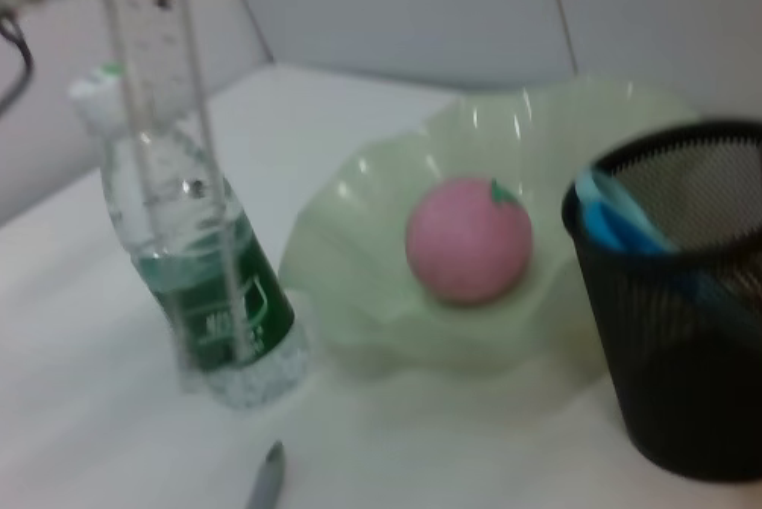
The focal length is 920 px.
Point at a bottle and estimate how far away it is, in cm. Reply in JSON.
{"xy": [169, 227], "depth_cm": 41.8}
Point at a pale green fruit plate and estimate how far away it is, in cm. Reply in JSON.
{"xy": [530, 139], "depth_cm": 52.5}
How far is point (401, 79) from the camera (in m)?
0.76
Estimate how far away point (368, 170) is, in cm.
52.9
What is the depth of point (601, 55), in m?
0.57
